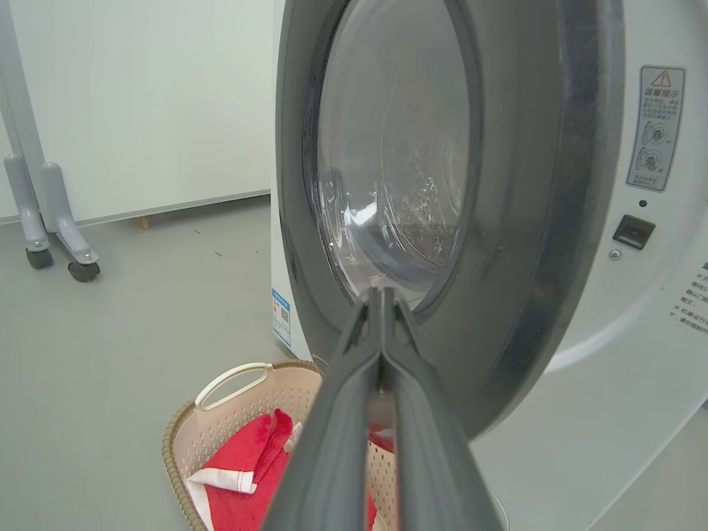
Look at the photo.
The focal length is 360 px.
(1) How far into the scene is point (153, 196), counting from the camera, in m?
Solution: Roughly 1.028 meters
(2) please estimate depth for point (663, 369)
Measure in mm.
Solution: Roughly 244 millimeters
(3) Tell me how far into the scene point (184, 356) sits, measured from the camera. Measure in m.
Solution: Roughly 0.731 meters
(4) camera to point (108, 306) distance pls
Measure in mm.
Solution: Roughly 858 millimeters
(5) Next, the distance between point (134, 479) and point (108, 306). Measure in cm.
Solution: Roughly 49.8 centimeters
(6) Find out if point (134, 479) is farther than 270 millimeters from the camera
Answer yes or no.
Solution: Yes
